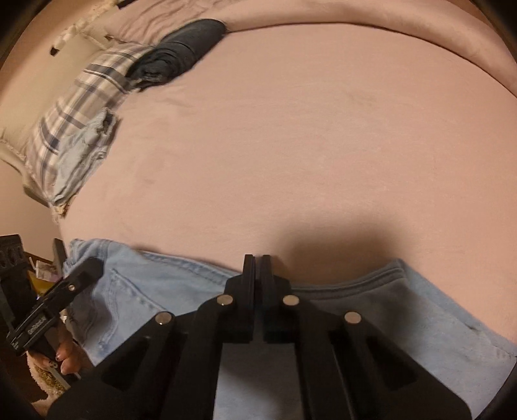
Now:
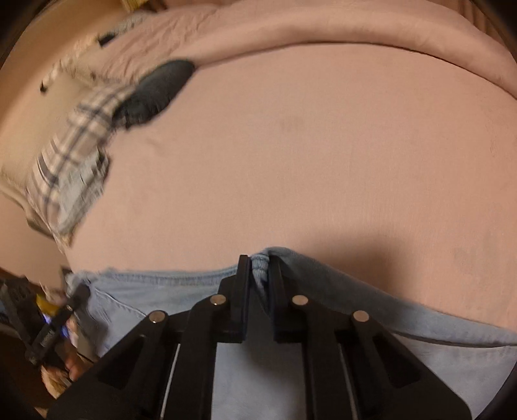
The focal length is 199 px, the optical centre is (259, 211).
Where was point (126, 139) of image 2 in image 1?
[140, 98]
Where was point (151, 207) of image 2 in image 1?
[165, 175]
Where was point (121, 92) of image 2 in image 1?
[138, 52]
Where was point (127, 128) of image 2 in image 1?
[141, 88]
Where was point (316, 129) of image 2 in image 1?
[384, 112]
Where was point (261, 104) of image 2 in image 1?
[313, 72]
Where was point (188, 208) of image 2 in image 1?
[219, 181]
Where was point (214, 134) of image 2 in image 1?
[254, 97]
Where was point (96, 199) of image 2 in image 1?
[97, 164]
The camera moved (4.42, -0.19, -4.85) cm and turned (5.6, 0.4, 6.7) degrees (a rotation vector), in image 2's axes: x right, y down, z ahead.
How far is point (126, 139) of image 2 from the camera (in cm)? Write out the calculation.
Match in image 1: (140, 98)
Lens distortion: too large to triangulate
Estimated depth ≈ 43.4 cm
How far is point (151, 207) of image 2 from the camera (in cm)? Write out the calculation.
Match in image 1: (165, 175)
Lens distortion: too large to triangulate
Estimated depth ≈ 25.7 cm
